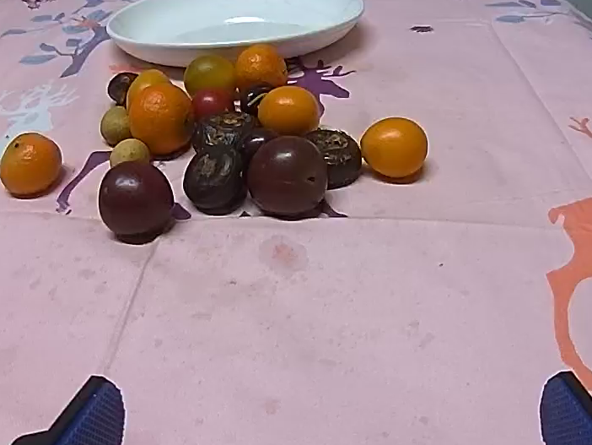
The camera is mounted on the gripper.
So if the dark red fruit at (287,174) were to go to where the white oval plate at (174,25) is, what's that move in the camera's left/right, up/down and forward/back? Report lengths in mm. Left by 151 mm; up by 196 mm; forward by 259 mm
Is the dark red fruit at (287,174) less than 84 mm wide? Yes
